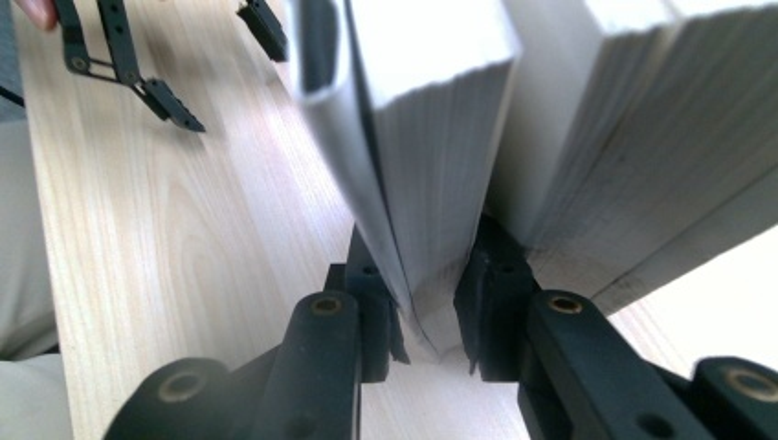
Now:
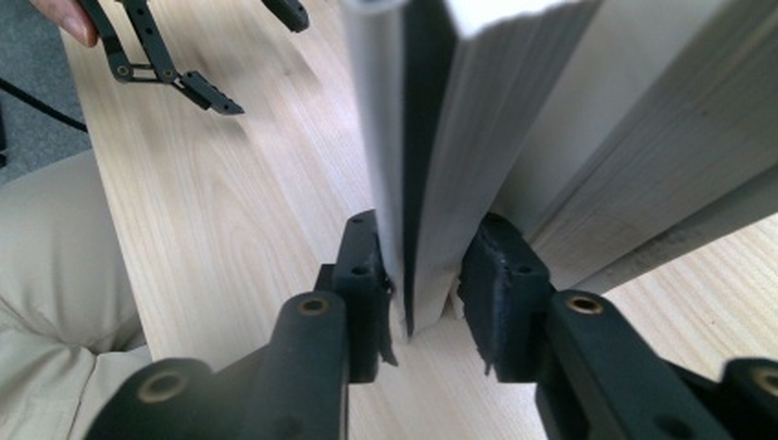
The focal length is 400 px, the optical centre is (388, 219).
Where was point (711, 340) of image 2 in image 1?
hidden
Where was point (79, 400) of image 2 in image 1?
out of view
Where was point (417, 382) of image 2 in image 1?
[370, 424]
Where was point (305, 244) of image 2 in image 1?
[267, 265]
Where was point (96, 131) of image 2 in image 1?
[35, 104]
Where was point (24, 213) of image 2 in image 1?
out of view
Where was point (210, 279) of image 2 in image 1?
[152, 290]
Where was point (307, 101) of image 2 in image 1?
[286, 116]
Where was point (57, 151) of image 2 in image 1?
out of view
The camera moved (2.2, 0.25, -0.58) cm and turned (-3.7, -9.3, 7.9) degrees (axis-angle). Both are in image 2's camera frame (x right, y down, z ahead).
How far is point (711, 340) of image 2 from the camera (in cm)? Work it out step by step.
Same point in image 1: hidden, so can't triangulate
Depth by eye ≈ 20.7 cm
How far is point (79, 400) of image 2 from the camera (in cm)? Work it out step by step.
Same point in image 1: out of view, so can't triangulate
Depth by eye ≈ 29.7 cm
